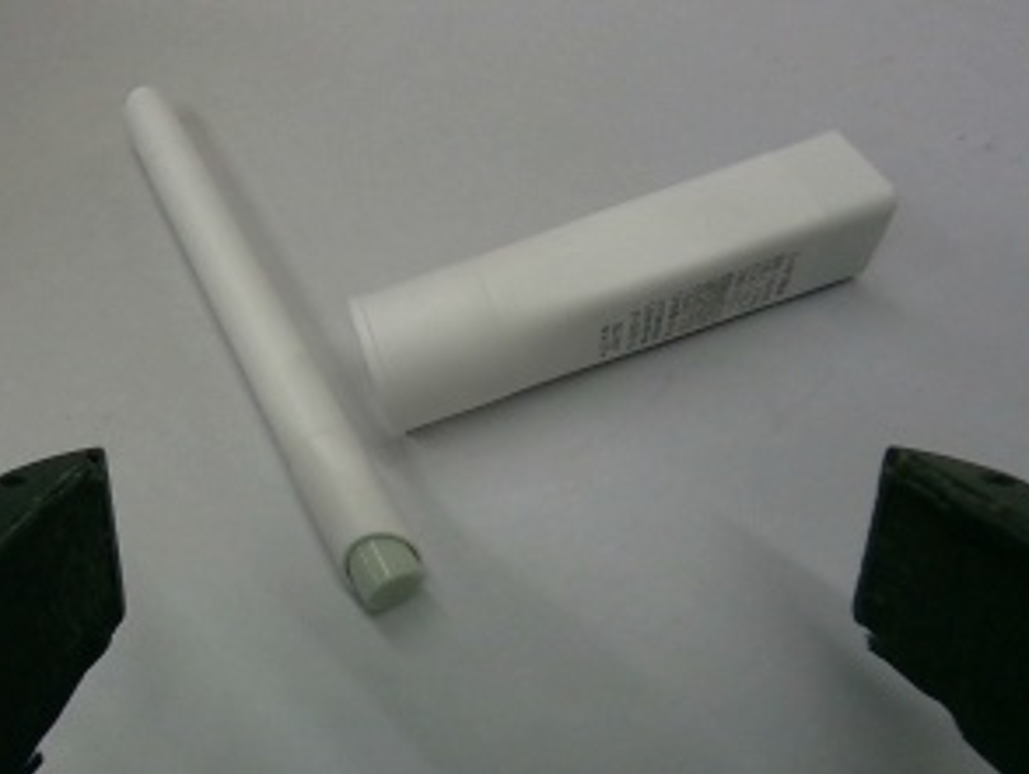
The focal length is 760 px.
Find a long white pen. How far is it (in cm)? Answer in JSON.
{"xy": [348, 502], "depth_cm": 11.9}
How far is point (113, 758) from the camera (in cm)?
11.6
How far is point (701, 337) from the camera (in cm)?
13.4
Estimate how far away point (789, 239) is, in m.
0.121
